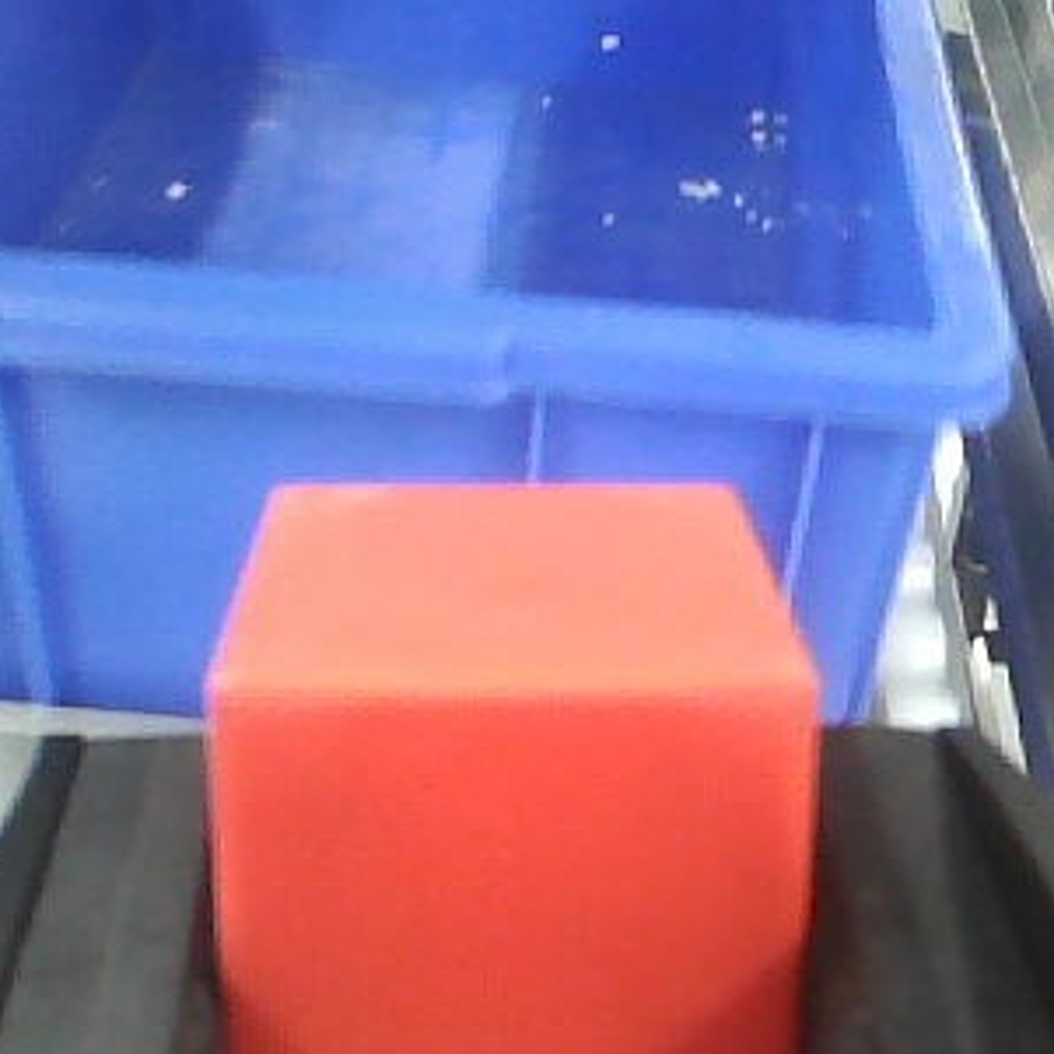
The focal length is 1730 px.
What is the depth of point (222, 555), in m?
0.460
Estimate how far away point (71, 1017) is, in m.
0.086
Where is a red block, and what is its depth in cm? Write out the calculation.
Position in the image: (512, 824)
Opposite edges: (215, 880), (814, 880)
Size in pixels = 814 - 215 = 599 px
Physical size ~ 3.4 cm
Depth = focal length * physical size / size in pixels = 1730 * 3.4 / 599 = 9.8 cm
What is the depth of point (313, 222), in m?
0.748
